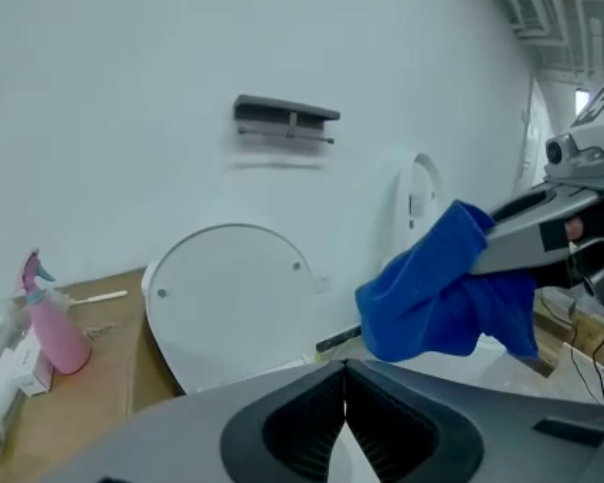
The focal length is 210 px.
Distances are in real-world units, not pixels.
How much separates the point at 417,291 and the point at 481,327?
2.77 inches

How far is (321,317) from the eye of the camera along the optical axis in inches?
39.37

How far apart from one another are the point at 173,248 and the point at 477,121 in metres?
1.804

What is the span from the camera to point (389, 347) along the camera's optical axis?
134 millimetres

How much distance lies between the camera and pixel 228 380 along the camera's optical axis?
1.654ft

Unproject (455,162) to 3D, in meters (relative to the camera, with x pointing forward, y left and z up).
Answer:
(1.098, -0.951, 0.528)

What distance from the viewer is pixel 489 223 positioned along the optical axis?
111mm

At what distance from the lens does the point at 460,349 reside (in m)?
0.124

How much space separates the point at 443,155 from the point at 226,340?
4.409ft

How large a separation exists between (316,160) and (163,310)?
2.078 feet

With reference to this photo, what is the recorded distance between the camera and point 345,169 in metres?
0.793

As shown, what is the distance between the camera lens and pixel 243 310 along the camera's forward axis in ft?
1.555

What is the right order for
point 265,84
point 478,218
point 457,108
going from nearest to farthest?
point 478,218, point 265,84, point 457,108

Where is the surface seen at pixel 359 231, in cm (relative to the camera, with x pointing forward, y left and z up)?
(92.7, -25.4, 4.6)

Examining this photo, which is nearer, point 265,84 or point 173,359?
point 173,359

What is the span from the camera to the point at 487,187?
1.416 m

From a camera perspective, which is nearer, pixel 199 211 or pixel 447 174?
pixel 199 211
